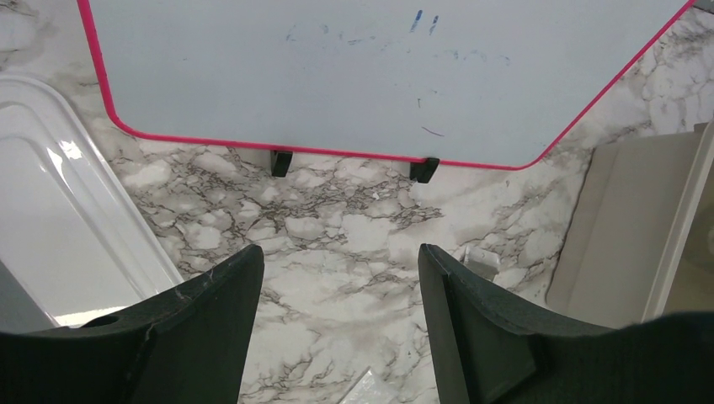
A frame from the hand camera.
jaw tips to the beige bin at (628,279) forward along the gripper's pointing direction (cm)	11.6
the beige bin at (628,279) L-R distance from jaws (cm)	right: 31.3
